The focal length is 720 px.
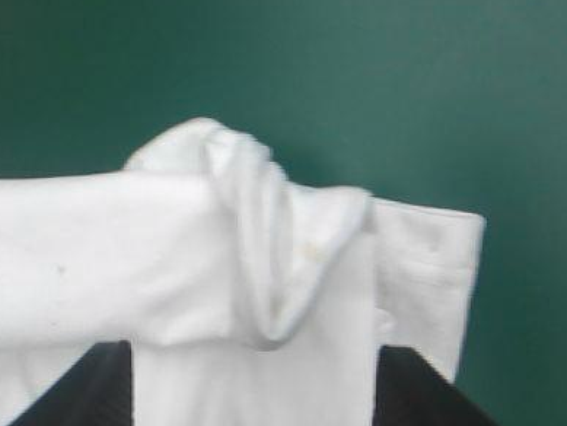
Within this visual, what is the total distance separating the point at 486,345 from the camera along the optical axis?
23.0 cm

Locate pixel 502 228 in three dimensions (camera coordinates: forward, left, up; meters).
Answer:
(0.228, -0.068, -0.005)

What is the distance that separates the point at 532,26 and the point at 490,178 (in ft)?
0.157

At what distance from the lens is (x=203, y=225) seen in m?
0.220

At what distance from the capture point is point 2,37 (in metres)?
0.271

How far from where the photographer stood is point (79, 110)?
264 mm

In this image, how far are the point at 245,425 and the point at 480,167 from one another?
0.382 feet

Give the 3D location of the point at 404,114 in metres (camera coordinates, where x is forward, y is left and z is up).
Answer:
(0.235, -0.039, 0.032)

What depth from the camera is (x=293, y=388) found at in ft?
0.801

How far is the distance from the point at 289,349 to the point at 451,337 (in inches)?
2.07

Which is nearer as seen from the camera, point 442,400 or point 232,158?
point 442,400

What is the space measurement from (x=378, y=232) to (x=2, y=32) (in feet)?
0.530

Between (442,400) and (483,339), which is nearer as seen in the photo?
(442,400)

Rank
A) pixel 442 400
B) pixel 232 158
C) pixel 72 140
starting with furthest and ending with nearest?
pixel 72 140
pixel 232 158
pixel 442 400

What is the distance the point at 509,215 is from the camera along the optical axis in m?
0.228

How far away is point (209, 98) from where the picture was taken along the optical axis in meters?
0.251

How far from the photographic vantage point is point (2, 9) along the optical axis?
27.1cm

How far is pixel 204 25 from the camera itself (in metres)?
0.251

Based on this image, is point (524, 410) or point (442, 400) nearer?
point (442, 400)

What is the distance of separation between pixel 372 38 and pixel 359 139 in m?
0.033

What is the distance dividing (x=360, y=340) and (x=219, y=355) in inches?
1.95

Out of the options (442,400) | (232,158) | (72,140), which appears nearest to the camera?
(442,400)

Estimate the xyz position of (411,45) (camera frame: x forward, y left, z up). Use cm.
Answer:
(23.4, -4.1, 5.4)
